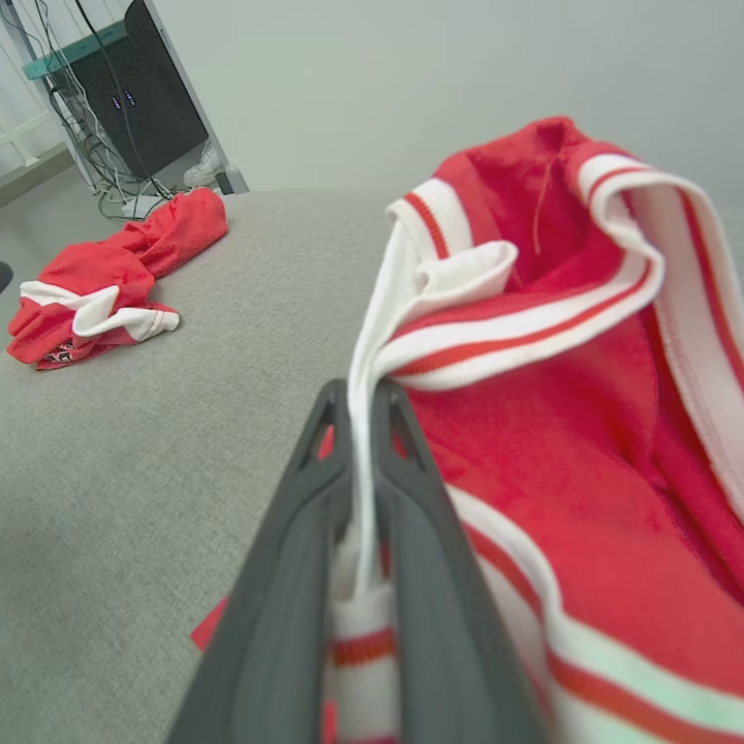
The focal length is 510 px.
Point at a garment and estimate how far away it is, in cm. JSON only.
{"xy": [87, 313], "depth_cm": 37.0}
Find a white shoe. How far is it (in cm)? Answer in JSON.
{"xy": [202, 172], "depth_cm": 166.6}
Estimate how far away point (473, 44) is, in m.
0.609
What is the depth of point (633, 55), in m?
0.518
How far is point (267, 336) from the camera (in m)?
0.338
